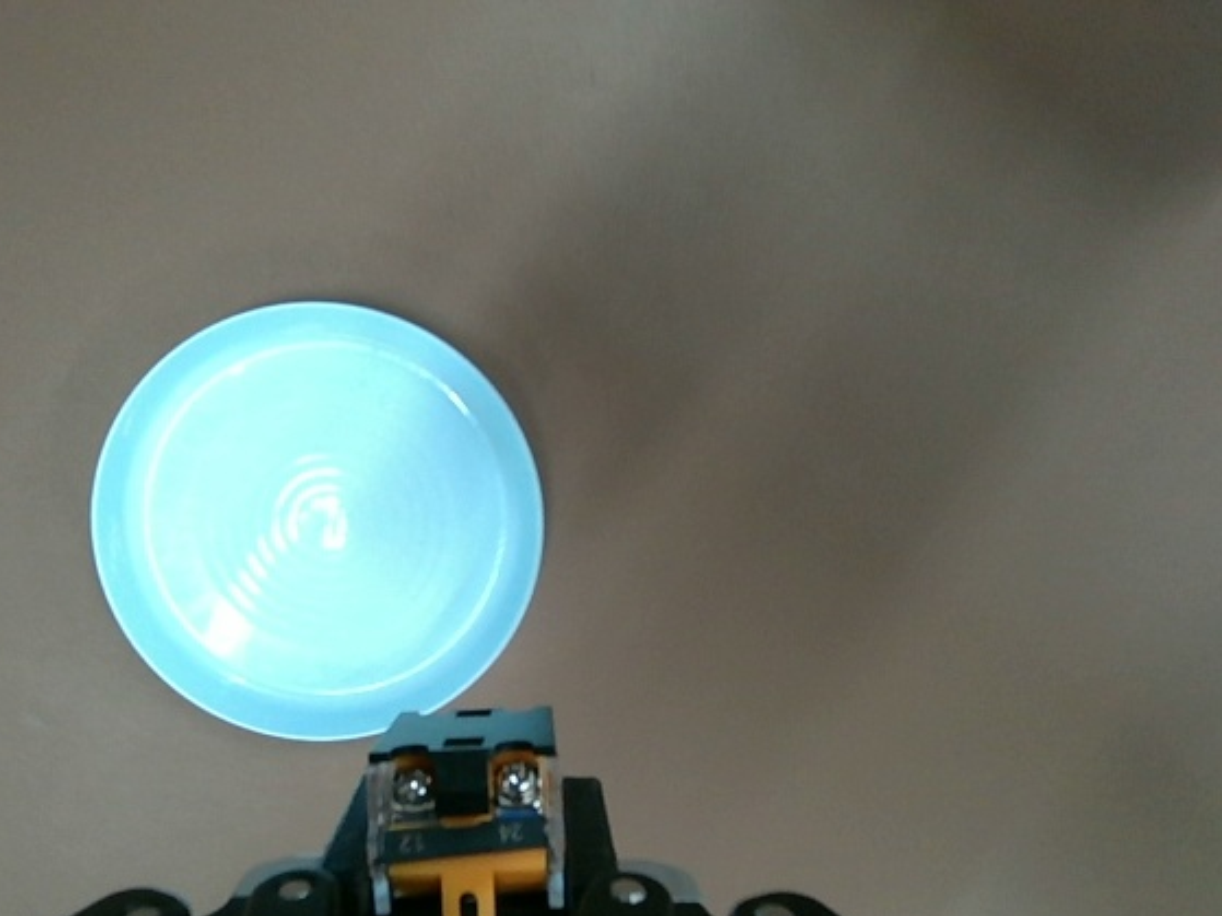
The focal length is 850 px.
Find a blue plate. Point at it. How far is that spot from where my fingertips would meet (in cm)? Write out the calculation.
Where the fingertips would meet: at (478, 854), depth ≈ 16.4 cm
Blue plate: at (318, 503), depth ≈ 36.3 cm
Forward = object depth − fingertip depth = 36.3 − 16.4 = 19.9 cm
Right of the fingertips ≈ -8.1 cm
Down from the fingertips ≈ -7.5 cm
Total distance = √(forward² + right² + down²) = √(19.9² + (-8.1)² + (-7.5)²) = 22.8 cm
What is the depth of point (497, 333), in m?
0.369
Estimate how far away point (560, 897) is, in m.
0.120
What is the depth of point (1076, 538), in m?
0.418
